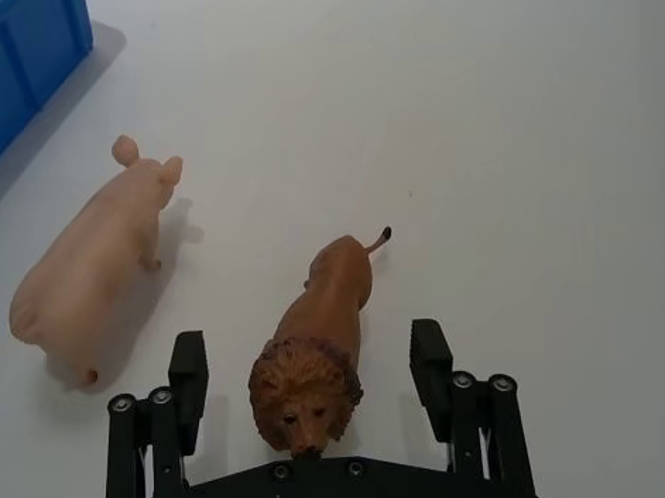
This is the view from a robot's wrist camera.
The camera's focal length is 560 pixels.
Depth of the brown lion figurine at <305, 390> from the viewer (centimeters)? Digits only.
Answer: 14.0
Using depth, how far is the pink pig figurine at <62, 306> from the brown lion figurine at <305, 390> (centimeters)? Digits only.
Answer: 8.4
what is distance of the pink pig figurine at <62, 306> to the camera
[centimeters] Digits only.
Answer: 17.4
